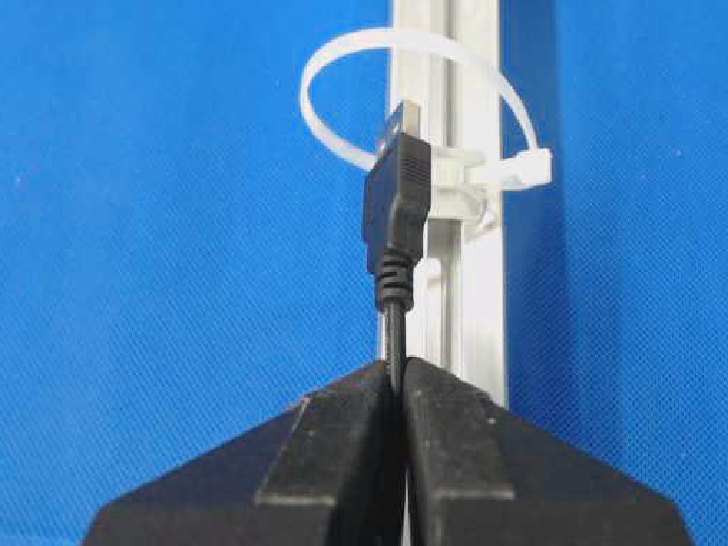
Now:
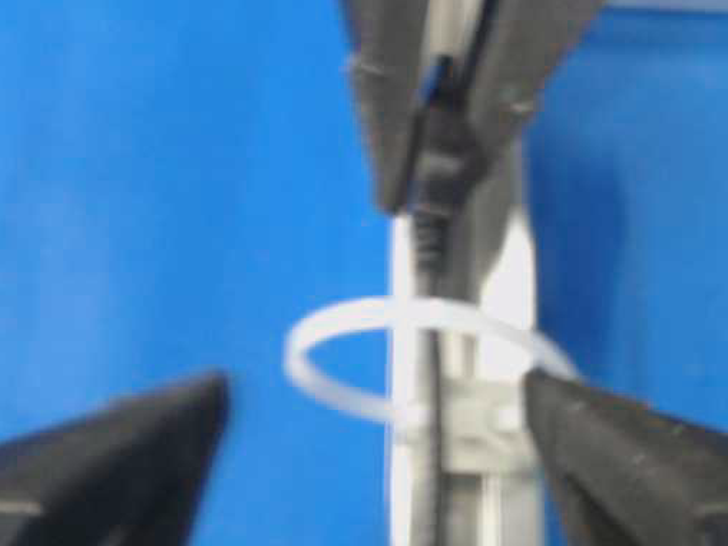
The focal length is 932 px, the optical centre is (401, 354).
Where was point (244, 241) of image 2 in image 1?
[259, 73]
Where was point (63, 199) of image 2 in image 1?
[106, 39]
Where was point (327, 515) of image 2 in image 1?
[330, 280]
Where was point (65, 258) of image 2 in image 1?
[108, 85]
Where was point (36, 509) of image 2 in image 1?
on the gripper
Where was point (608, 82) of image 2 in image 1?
out of view
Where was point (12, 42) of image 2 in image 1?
out of view
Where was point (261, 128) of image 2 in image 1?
out of view
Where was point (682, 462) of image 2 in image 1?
on the gripper
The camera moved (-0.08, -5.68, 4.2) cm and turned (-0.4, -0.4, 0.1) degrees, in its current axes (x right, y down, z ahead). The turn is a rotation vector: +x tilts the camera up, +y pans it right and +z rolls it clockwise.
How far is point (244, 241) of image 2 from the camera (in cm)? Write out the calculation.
In image 1: (259, 73)
Lens distortion: small
With the camera's turn undone = (259, 73) rotated by (0.4, 0.4, -0.1) degrees = (265, 66)
Parallax in y = 66 - 241 = -175 px
Pixels from centre = 66 - 354 = -288 px
Depth = (focal length × move down - pixels from centre × move ahead) / parallax = (932 × (-5.68) - (-288) × 4.2) / (-175) = (-5293.76 - (-1209.6)) / (-175) = -4084.16 / (-175) = 23.3 cm
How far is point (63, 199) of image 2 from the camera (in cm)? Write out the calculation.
In image 1: (106, 39)
Lens distortion: small
With the camera's turn undone = (106, 39) rotated by (0.4, 0.4, -0.1) degrees = (112, 33)
Parallax in y = 33 - 199 = -166 px
Pixels from centre = 33 - 354 = -321 px
Depth = (focal length × move down - pixels from centre × move ahead) / parallax = (932 × (-5.68) - (-321) × 4.2) / (-166) = (-5293.76 - (-1348.2)) / (-166) = -3945.56 / (-166) = 23.8 cm
